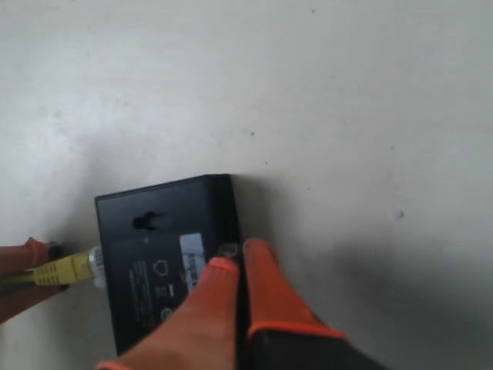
lateral and vertical TCP move to the black network box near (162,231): 1.2 inches to the left, 0.1 inches up
distance camera to the black network box: 5.5 inches
